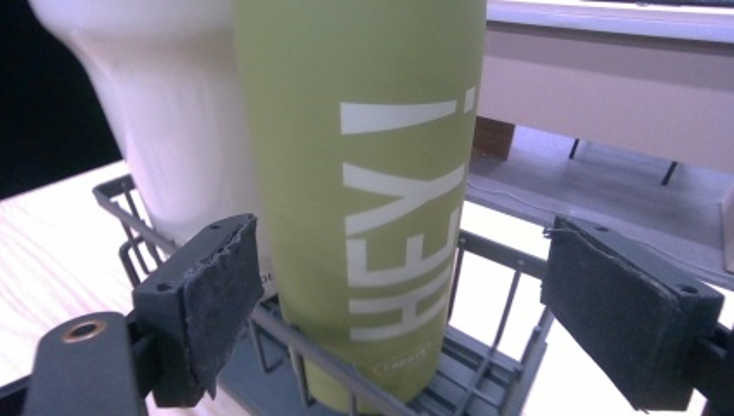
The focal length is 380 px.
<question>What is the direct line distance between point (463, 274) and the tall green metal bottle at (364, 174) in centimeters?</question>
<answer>22.8 cm</answer>
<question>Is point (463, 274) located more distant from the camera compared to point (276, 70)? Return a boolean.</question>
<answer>True</answer>
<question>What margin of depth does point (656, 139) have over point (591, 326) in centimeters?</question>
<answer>120.8 cm</answer>
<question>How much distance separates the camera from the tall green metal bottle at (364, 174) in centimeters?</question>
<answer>9.5 cm</answer>
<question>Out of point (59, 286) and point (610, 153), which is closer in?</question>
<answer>Point (59, 286)</answer>
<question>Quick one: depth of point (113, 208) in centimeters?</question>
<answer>19.5 cm</answer>
